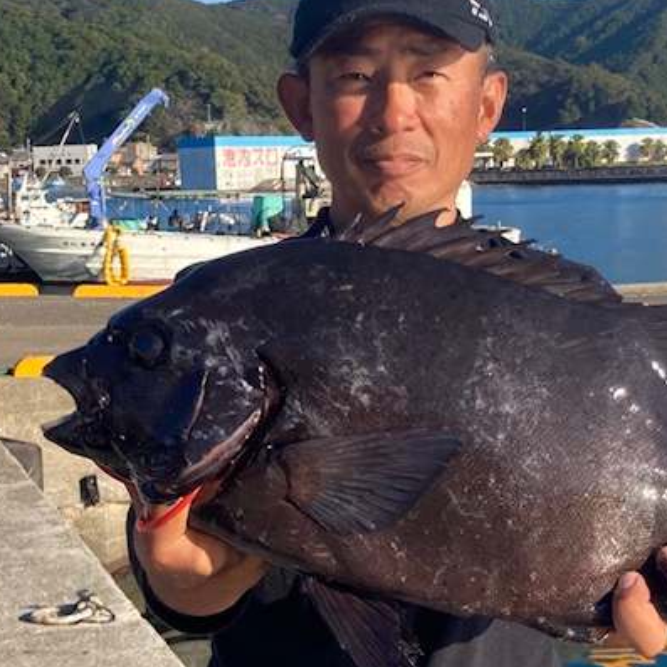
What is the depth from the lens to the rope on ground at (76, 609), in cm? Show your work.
Edge pixels: (21, 617), (112, 611)
Real span parallel to the image plane ≈ 35.3 cm
Apparent span = √((112 - 21)² + (617 - 611)²) = 91 px
Focal length ≈ 1190 px
Distance = focal length · real span / apparent span = 1190 · 35.3 / 91 = 461.6 cm
